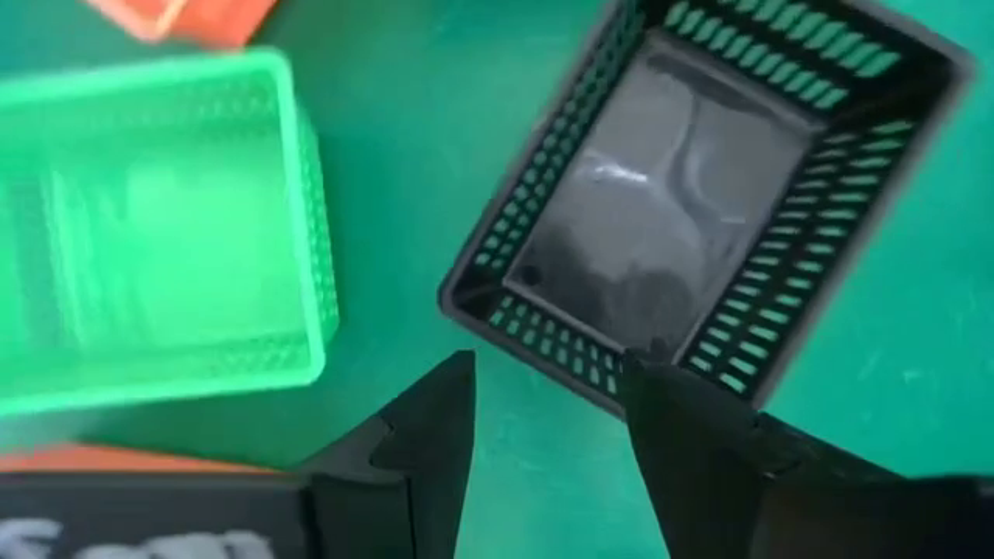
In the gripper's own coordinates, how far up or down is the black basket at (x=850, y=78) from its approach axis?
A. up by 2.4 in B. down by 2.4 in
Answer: A.
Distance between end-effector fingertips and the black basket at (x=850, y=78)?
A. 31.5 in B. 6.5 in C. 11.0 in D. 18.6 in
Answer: B.
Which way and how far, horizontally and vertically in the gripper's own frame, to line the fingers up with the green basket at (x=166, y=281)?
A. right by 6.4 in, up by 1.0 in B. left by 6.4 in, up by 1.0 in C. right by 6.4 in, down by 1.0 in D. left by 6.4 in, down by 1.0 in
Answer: D.
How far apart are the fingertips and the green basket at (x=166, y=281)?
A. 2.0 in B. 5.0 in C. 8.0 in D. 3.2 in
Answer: C.
